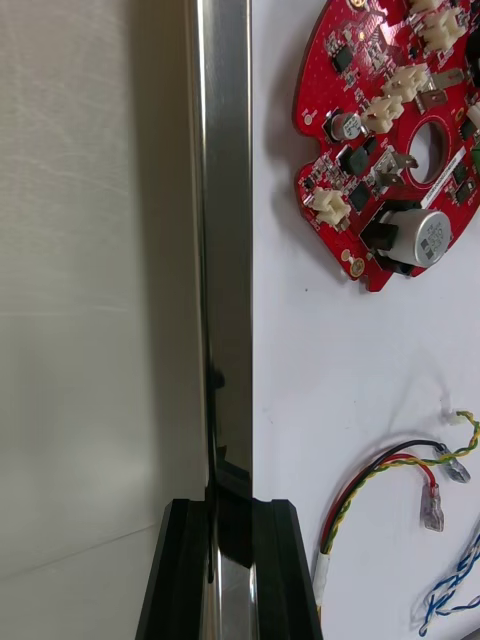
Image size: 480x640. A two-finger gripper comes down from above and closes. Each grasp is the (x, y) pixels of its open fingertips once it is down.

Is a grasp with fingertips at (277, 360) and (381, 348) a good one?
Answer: No

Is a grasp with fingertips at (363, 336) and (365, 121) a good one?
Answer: No

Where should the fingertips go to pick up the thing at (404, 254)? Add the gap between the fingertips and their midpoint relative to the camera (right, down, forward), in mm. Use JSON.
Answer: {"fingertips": [[391, 297], [410, 158]], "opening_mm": 45, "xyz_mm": [55, -29, 129]}

